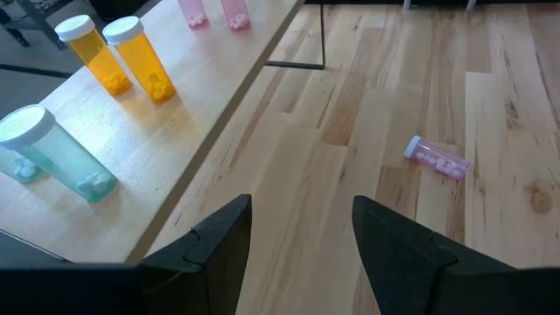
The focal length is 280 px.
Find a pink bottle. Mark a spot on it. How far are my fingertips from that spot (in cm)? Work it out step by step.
Where the fingertips would meet: at (308, 209), depth: about 11.0 cm
Pink bottle: at (437, 157), depth: about 31.5 cm
Forward = object depth - fingertip depth = 31.5 - 11.0 = 20.5 cm
Right of the fingertips: about 16.3 cm
Down from the fingertips: about -2.1 cm
Distance = sqrt(forward^2 + right^2 + down^2) = sqrt(20.5^2 + 16.3^2 + (-2.1)^2) = 26.3 cm
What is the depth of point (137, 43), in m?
0.20
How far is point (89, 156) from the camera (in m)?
0.17
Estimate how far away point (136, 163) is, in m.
0.20
